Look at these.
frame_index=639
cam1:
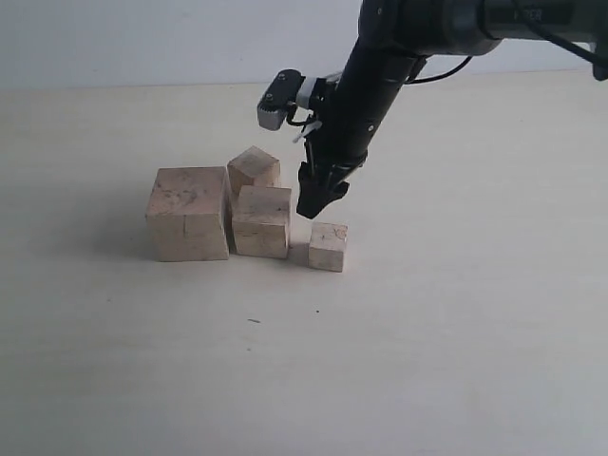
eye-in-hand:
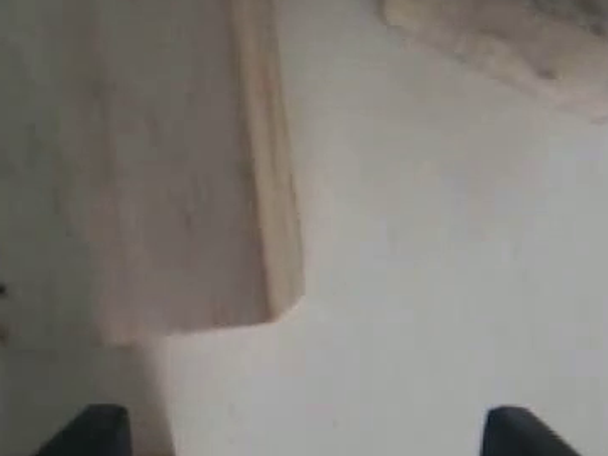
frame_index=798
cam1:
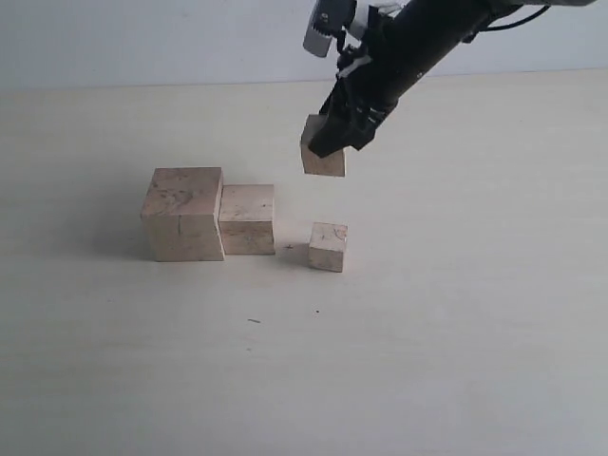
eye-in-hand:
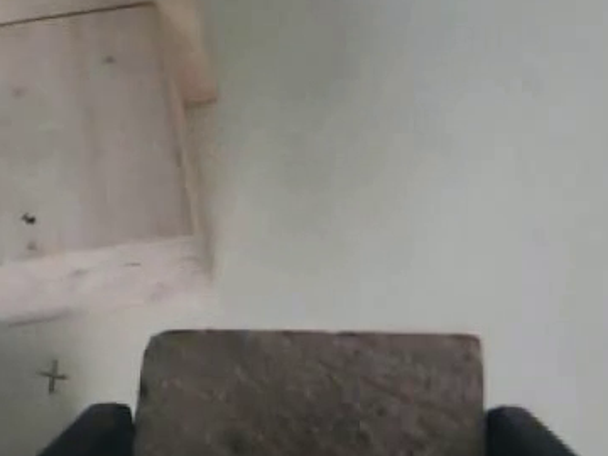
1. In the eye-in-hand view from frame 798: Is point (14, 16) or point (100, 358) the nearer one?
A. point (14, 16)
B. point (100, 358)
A. point (14, 16)
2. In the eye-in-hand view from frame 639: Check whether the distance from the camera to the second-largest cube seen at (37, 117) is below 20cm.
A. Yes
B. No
A. Yes
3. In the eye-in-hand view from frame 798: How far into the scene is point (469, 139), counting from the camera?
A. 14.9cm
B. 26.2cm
B. 26.2cm
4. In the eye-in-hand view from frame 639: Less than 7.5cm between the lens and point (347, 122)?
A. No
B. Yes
A. No
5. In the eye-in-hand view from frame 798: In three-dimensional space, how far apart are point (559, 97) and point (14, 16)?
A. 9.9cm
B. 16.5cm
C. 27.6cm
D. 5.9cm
B. 16.5cm
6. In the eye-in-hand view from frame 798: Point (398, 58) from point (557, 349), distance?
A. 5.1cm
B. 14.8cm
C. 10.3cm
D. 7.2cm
C. 10.3cm
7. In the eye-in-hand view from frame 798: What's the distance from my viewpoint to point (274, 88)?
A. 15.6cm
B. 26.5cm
B. 26.5cm
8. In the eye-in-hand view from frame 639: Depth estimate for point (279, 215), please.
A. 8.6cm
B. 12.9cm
B. 12.9cm
